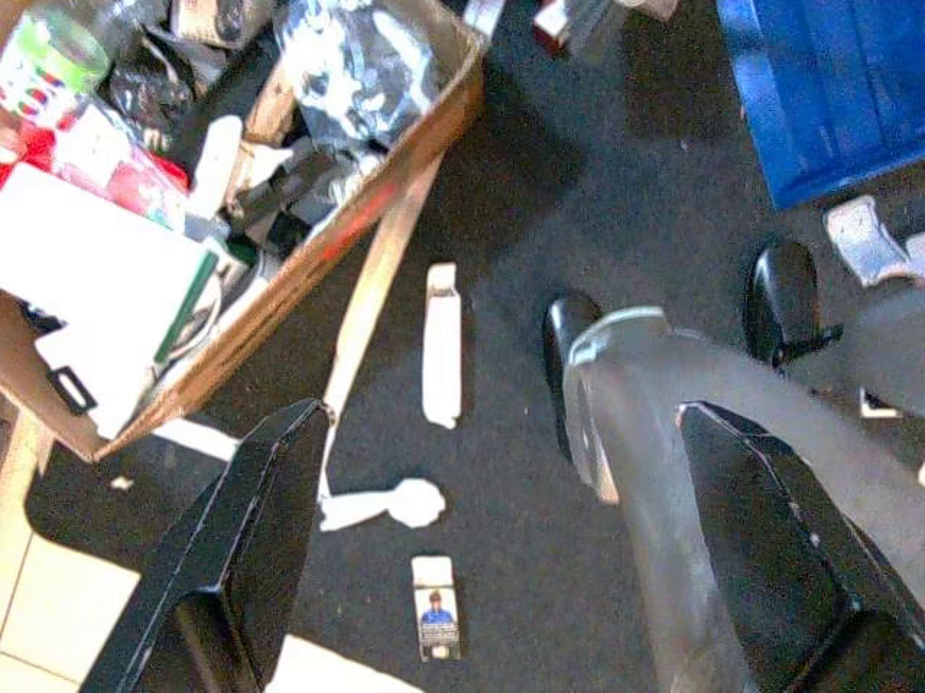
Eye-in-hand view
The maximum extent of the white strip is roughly 17.5 cm.
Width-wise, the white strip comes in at 4.3 cm.
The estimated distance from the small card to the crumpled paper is 16.0 cm.
